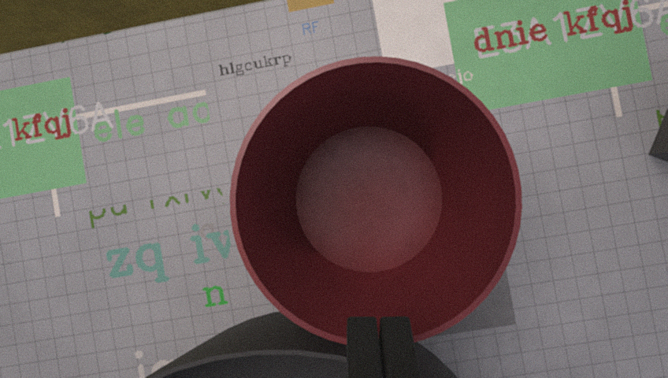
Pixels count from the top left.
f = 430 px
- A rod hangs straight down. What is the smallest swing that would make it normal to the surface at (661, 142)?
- 90°
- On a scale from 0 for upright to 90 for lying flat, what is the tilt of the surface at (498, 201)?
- 3°
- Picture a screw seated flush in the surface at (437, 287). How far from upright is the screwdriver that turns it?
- 86°
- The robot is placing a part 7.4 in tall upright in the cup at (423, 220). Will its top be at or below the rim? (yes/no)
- no
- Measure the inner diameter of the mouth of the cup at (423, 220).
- 3.6 in
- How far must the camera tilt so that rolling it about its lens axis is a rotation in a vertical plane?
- 86°
